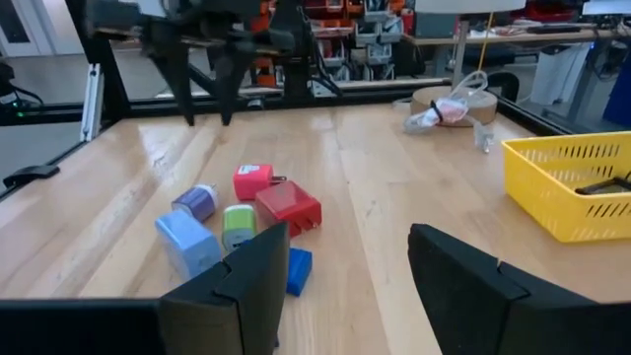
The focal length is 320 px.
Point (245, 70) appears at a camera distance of 318mm.
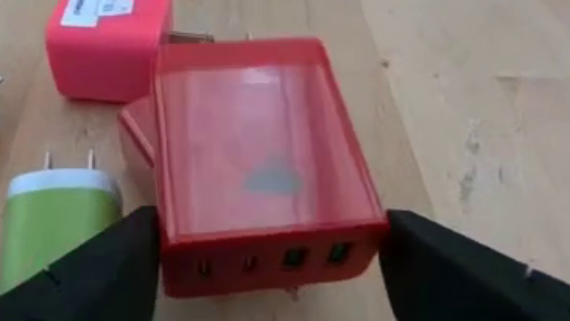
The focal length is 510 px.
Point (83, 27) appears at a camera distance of 159mm.
